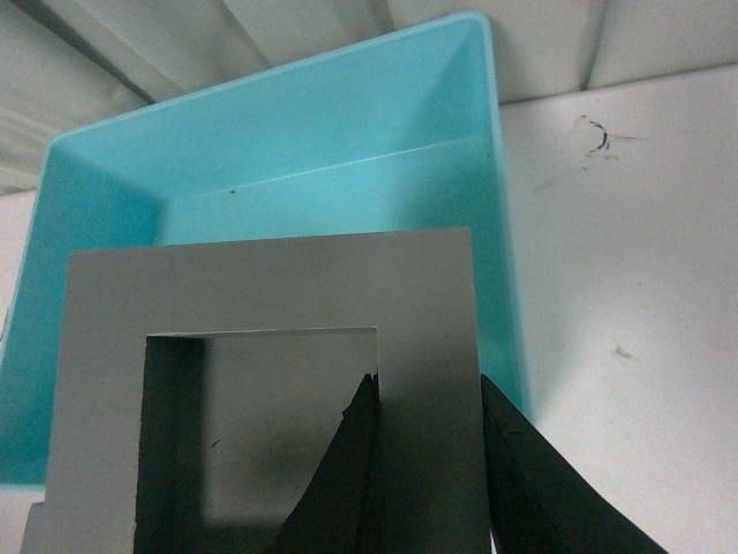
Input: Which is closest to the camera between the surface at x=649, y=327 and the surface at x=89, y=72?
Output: The surface at x=649, y=327 is closer to the camera.
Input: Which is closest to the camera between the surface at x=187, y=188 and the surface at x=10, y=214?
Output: The surface at x=187, y=188 is closer to the camera.
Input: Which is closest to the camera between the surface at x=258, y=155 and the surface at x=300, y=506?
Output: The surface at x=300, y=506 is closer to the camera.
